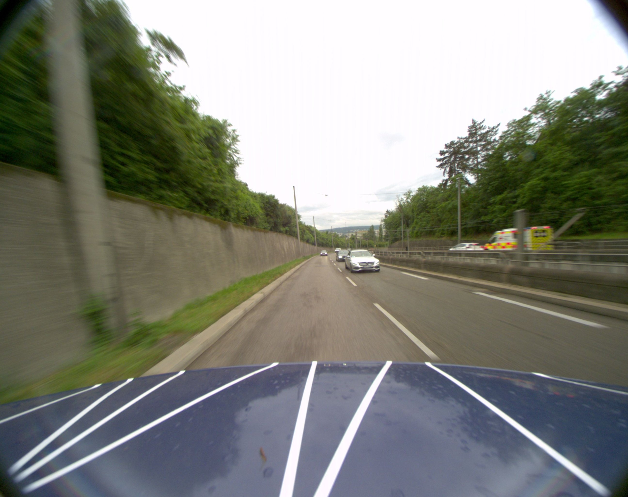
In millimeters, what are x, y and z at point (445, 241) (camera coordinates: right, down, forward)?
(23900, -1814, 40557)

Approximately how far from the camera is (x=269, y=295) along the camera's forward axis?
26.3 ft

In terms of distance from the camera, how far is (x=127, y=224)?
4186 mm

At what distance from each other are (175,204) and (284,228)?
75.1 ft

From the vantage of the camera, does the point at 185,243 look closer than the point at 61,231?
No

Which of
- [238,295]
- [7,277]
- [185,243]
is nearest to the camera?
[7,277]

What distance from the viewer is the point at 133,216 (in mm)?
4342

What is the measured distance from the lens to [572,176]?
78.0 ft

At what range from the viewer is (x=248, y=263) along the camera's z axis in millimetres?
10674

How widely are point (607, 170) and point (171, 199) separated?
35684 mm

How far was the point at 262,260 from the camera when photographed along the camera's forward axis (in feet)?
43.8

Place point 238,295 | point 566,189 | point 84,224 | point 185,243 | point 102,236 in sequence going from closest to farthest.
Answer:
1. point 84,224
2. point 102,236
3. point 185,243
4. point 238,295
5. point 566,189

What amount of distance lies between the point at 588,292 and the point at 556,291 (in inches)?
25.7

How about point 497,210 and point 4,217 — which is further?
point 497,210

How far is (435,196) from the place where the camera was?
55.8m

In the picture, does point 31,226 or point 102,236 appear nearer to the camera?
point 31,226

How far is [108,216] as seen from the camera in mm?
3830

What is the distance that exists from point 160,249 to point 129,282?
1087mm

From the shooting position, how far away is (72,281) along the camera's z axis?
3.19m

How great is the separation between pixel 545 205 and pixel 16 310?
1356 inches

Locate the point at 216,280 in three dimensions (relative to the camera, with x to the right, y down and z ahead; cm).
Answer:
(-327, 97, 730)

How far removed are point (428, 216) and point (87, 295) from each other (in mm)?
59578

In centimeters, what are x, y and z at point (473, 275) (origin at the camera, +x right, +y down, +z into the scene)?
(611, 93, 851)
